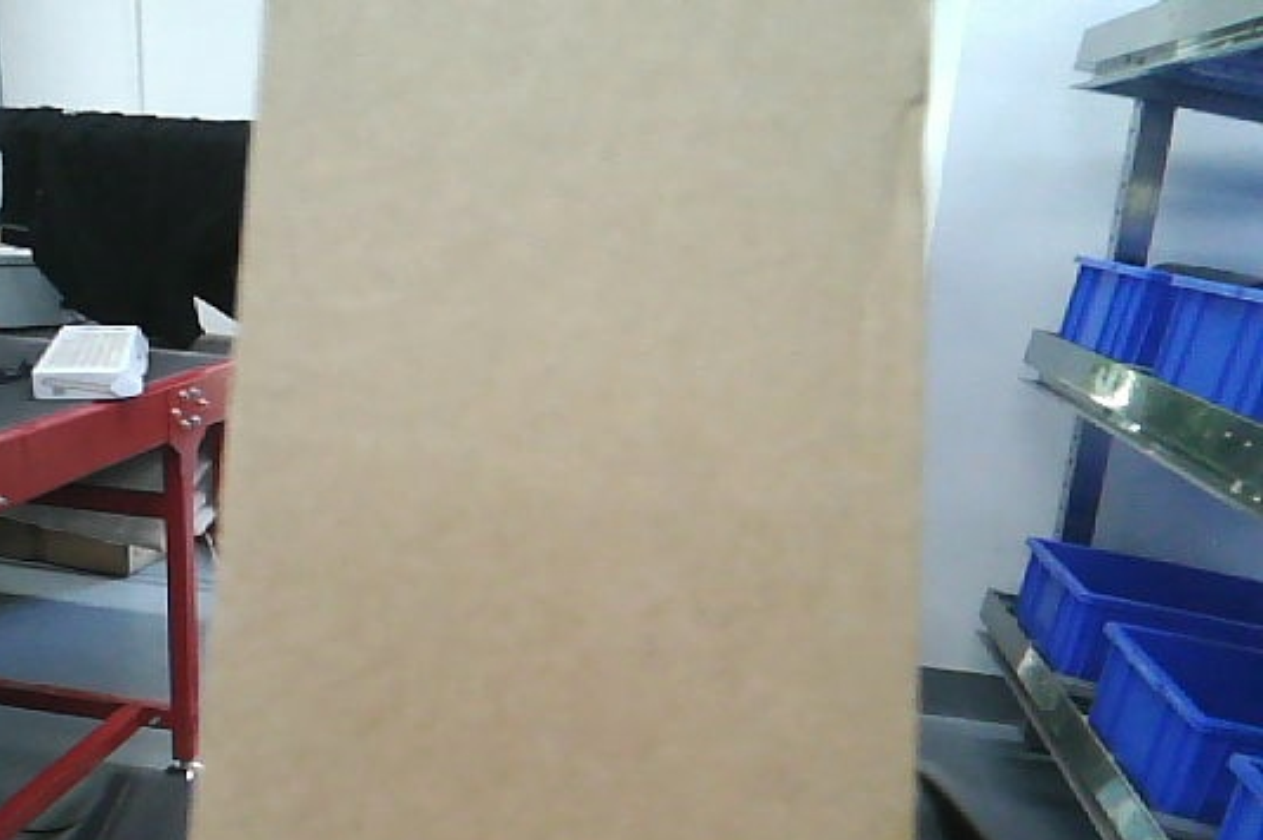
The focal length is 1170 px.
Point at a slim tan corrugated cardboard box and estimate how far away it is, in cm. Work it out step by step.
Pixel: (555, 473)
Endpoints: (219, 559), (920, 573)
Apparent size = √((920 − 219)² + (573 − 559)²) = 701 px
Actual size ≈ 4.7 cm
Distance = focal length × actual size ÷ apparent size = 1170 × 4.7 ÷ 701 = 7.8 cm
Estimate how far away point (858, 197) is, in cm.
7.9
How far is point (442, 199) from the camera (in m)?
0.079
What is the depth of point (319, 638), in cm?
7.8
